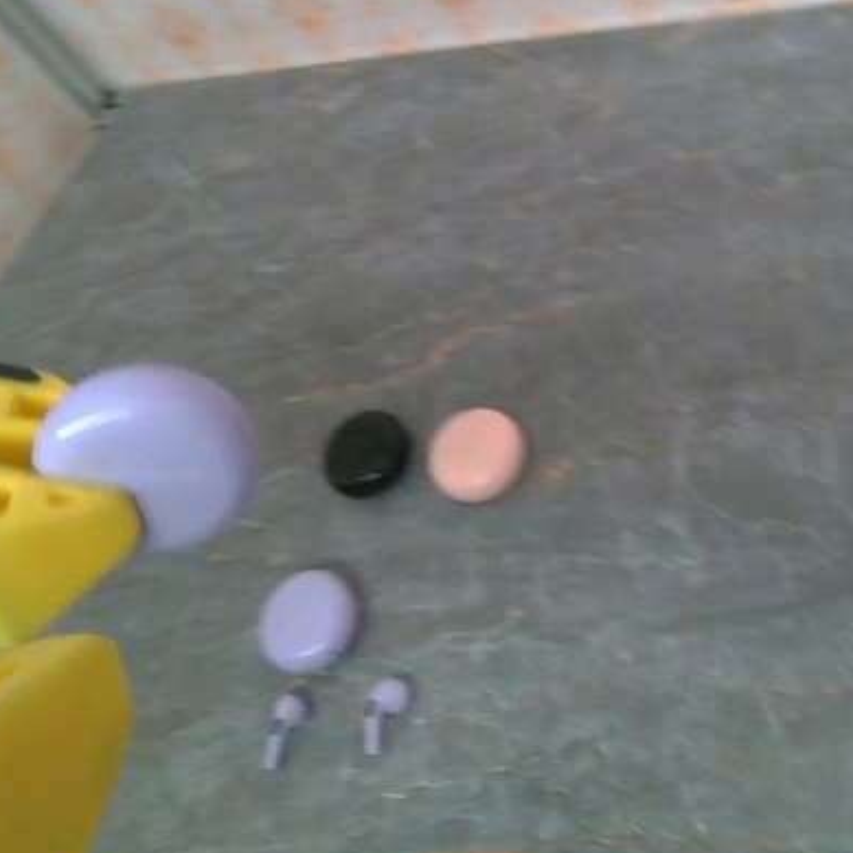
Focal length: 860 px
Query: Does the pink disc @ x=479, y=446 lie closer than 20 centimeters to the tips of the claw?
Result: no
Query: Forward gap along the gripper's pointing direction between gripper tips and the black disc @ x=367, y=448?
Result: 31.4 centimeters
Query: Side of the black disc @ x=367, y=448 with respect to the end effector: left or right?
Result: left
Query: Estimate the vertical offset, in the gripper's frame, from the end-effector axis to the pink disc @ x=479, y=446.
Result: down by 15.7 centimeters
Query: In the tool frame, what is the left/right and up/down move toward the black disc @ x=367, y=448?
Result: left by 9.5 centimeters, down by 17.0 centimeters
